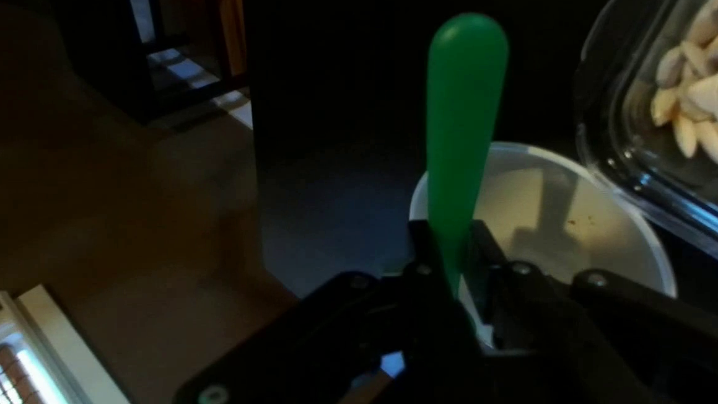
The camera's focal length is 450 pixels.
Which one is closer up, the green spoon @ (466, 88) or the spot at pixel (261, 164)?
That's the green spoon @ (466, 88).
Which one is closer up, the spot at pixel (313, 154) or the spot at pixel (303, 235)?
That's the spot at pixel (313, 154).
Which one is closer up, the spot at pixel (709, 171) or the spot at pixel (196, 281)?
That's the spot at pixel (709, 171).
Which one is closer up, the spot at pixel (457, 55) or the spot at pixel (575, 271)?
That's the spot at pixel (457, 55).
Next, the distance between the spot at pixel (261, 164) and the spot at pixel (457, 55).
Straight line: 35.8 centimeters.
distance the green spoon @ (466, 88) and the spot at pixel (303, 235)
That's roughly 35.9 centimeters.
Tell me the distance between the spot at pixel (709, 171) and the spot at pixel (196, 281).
My estimate is 113.2 centimeters.
